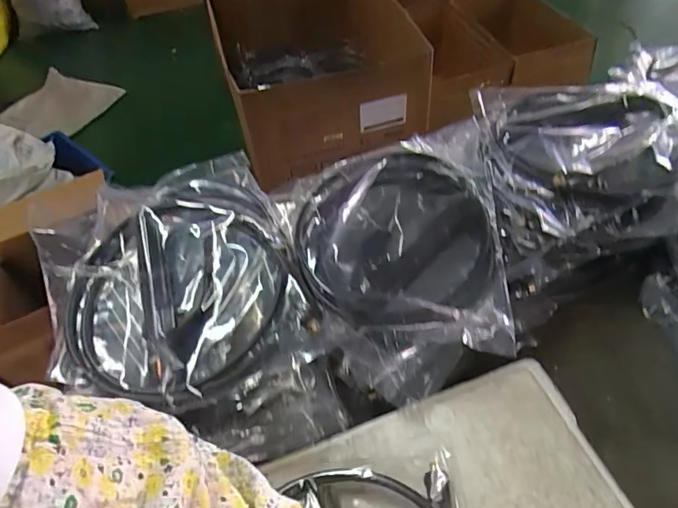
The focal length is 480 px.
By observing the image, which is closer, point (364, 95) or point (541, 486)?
point (541, 486)

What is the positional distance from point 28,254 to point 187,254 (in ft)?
3.380

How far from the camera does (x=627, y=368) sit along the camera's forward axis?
57.8cm

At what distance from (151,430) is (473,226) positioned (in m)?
0.363

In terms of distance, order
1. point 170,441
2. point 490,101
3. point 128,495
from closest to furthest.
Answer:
1. point 128,495
2. point 170,441
3. point 490,101

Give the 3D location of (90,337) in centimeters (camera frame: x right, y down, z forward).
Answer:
(-24.1, 8.1, 47.8)

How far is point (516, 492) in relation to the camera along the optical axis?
17.14 inches

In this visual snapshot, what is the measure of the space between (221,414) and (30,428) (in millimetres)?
237

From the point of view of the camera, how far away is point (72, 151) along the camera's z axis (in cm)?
177.0

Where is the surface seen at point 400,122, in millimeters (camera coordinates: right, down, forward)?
(195, -421, 1517)

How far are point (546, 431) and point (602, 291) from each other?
9.50 inches

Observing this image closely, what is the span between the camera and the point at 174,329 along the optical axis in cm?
47.3

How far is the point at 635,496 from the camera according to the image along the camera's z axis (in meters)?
0.463

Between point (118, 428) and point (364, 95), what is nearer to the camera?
point (118, 428)

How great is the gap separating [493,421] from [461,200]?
0.755ft

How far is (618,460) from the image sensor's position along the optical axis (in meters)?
0.493

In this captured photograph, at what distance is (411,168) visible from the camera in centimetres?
59.2

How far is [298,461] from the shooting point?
466 millimetres

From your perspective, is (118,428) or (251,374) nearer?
(118,428)

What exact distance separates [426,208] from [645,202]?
0.252 metres

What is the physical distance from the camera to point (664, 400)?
1.798 feet

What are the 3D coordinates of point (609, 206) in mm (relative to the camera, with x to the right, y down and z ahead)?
(306, -54, 534)

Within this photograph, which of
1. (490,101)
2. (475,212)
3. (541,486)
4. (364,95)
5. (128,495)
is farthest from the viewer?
(364,95)
